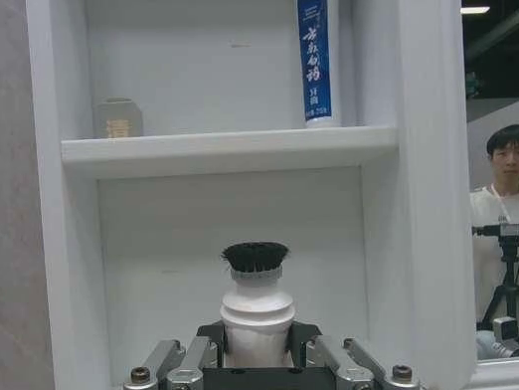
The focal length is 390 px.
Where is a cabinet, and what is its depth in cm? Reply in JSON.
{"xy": [217, 149], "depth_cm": 29.3}
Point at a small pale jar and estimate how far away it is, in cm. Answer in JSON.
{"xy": [117, 118], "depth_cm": 32.0}
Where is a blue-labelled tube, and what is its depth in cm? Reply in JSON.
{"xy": [314, 60], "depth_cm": 35.0}
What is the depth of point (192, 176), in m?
0.382
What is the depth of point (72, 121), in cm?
30.6
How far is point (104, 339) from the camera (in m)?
0.352
